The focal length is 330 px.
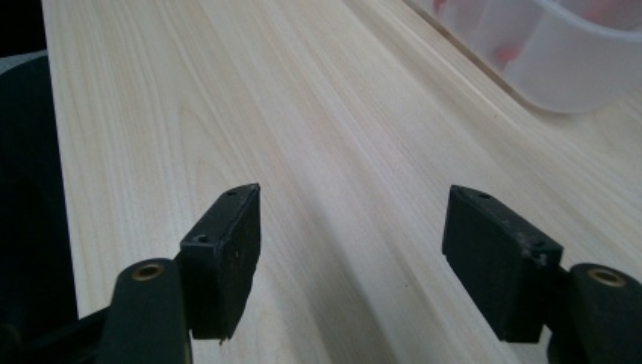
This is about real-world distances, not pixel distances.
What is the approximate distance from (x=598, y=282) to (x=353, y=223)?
0.294ft

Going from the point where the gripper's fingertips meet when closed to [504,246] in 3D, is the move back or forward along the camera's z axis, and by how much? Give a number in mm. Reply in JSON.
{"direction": "back", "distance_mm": 41}

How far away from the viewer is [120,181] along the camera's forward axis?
0.166m

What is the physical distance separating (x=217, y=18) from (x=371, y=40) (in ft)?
0.351

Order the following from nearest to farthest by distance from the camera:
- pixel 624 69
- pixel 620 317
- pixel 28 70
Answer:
pixel 620 317
pixel 624 69
pixel 28 70

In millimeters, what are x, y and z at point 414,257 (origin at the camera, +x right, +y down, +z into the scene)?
(37, 30, 132)

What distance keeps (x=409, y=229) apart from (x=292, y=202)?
5.2 cm

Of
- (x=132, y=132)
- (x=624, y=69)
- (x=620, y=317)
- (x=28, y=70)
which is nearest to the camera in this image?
(x=620, y=317)

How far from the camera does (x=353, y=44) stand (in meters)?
0.194

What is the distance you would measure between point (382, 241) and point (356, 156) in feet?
0.141

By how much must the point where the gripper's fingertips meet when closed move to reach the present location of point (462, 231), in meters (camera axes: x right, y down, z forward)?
(0.029, 0.007, -0.025)

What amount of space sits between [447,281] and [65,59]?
10.44 inches

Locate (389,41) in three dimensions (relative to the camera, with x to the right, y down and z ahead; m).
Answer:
(0.040, -0.082, 0.191)

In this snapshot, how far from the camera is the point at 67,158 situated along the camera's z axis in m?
0.177

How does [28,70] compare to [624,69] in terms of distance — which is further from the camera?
[28,70]

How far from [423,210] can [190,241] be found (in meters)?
0.102

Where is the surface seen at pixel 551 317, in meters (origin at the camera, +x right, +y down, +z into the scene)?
(0.046, 0.027, 0.065)

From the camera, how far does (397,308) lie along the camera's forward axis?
0.405 ft

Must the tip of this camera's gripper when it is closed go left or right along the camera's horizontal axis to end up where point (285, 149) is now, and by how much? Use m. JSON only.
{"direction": "left", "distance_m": 0.026}

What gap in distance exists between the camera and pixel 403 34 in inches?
7.60

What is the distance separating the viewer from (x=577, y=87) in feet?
0.433

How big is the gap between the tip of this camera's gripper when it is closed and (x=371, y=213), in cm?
3.4

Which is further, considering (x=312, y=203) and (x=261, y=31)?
(x=261, y=31)

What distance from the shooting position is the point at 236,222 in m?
0.076

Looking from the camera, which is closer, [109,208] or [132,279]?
[132,279]

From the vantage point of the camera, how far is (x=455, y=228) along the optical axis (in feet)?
0.301

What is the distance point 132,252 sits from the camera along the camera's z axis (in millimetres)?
146
